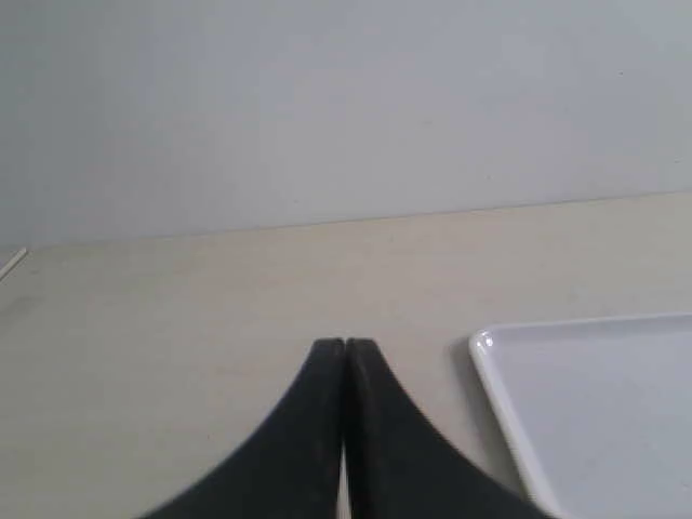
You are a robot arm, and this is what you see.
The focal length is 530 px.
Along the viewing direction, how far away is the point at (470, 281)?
Roughly 57.3 cm.
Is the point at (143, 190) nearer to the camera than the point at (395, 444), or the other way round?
The point at (395, 444).
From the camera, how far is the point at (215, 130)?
Roughly 65.3 cm.
